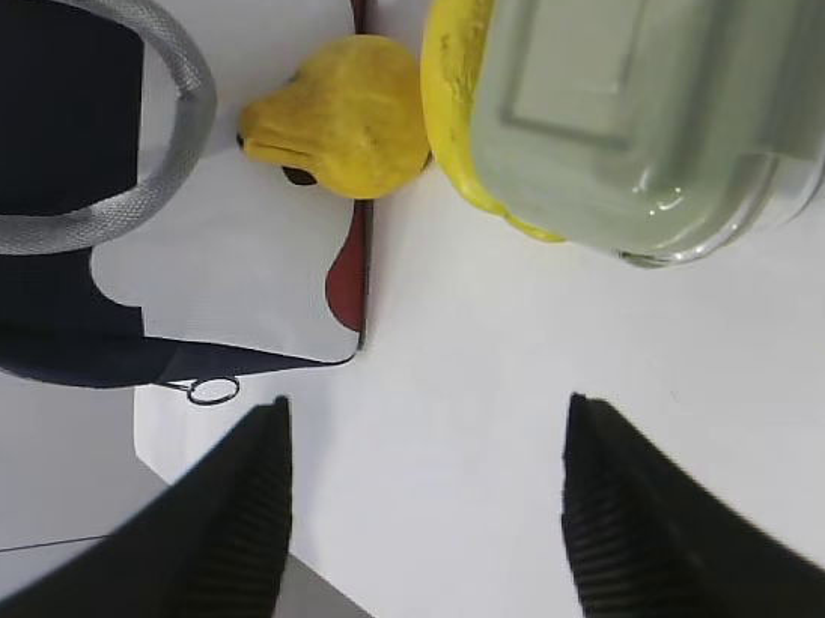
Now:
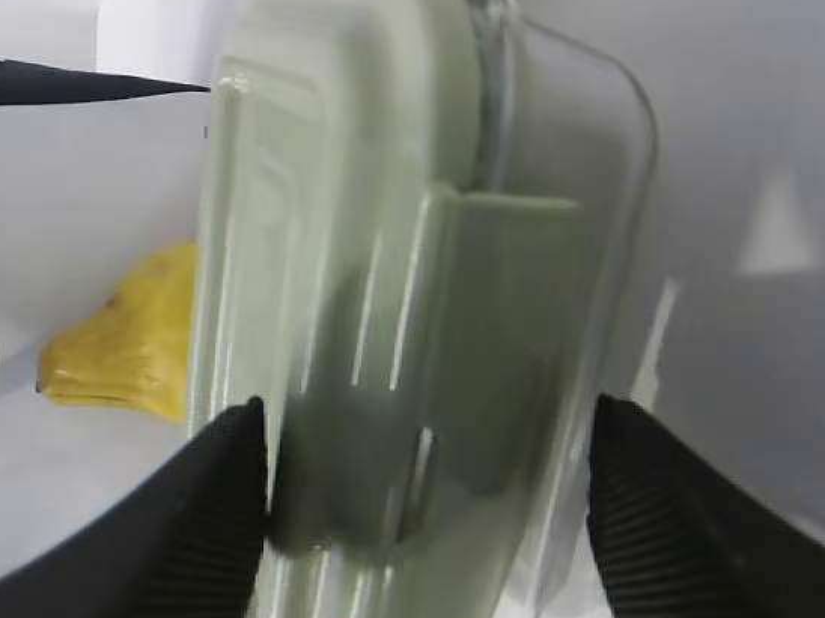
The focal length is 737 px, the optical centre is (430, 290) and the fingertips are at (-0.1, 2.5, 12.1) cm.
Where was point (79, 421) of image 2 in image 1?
[253, 191]
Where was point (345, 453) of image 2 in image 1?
out of view
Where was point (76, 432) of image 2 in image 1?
[249, 201]
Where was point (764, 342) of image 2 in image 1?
out of view
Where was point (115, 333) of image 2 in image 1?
[304, 95]
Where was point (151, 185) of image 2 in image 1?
[302, 6]
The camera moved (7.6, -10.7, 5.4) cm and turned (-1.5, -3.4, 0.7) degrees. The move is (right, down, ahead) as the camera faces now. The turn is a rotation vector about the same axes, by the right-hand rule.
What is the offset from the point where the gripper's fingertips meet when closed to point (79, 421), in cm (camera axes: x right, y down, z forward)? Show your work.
Same point in image 1: (253, 191)
Lens distortion: small
Corrected for the turn = (253, 191) rotated by (1.5, 3.4, -0.7) degrees = (297, 175)
Parallax in y = 175 - 421 = -246 px
Pixels from centre = 175 - 290 = -115 px
Depth = (focal length · move down - pixels from centre · move ahead) / parallax = (737 · (-10.7) - (-115) · 5.4) / (-246) = (-7885.9 - (-621)) / (-246) = -7264.9 / (-246) = 29.5 cm
Right of the camera = (x - centre x) · depth / focal length = (79 - 430) · 29.5 / 737 = -14.0 cm
Down from the camera = (y - centre y) · depth / focal length = (421 - 290) · 29.5 / 737 = 5.2 cm
Offset = (right, down, depth) - fingertips = (-14.0, 5.2, 29.5) - (-0.1, 2.5, 12.1) = (-13.9, 2.7, 17.4) cm
Between the fingers? no
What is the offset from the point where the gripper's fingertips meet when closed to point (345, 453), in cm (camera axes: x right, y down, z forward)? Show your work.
Same point in image 1: out of view, so can't triangulate
Depth by eye ≈ 10.3 cm
Right of the camera = (x - centre x) · depth / focal length = (345 - 430) · 10.3 / 737 = -1.2 cm
Down from the camera = (y - centre y) · depth / focal length = (453 - 290) · 10.3 / 737 = 2.3 cm
Offset = (right, down, depth) - fingertips = (-1.2, 2.3, 10.3) - (-0.1, 2.5, 12.1) = (-1.1, -0.2, -1.8) cm
Between the fingers? yes
